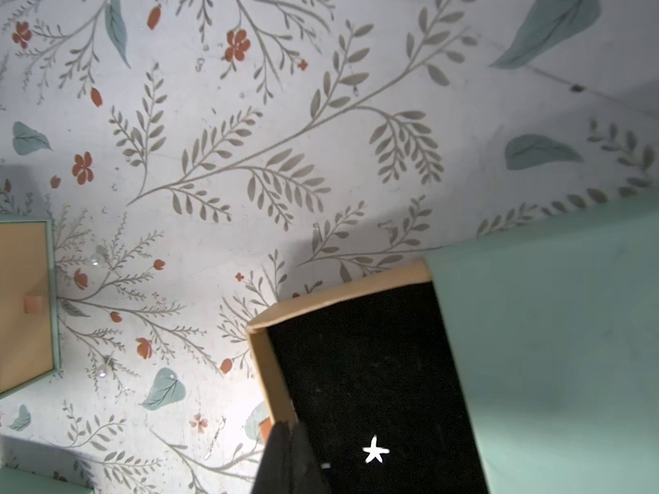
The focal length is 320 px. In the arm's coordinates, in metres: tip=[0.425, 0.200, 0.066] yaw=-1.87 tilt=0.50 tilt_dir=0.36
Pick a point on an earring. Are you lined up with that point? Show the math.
Earring: pixel (375, 448)
Where the gripper would land: (323, 388)
Offset right in the picture: about 0.021 m
Offset up in the picture: about -0.020 m
Picture right, in the arm's axes = (cos(yaw), sin(yaw)) = (cos(-1.87), sin(-1.87)) = (-0.295, -0.956)
Picture up, in the arm's axes = (-sin(yaw), cos(yaw)) = (0.956, -0.295)
Move = offset right * picture right + offset up * picture up = 0.021 * (-0.295, -0.956) + (-0.020) * (0.956, -0.295) = (-0.025, -0.014) m
New position = tip + move = (0.425, 0.200) + (-0.025, -0.014) = (0.400, 0.186) m
Length of the move = sqrt((-0.025)^2 + (-0.014)^2) = 0.029 m
Lined up (within 0.02 m)? 0.029 >= 0.02, so no
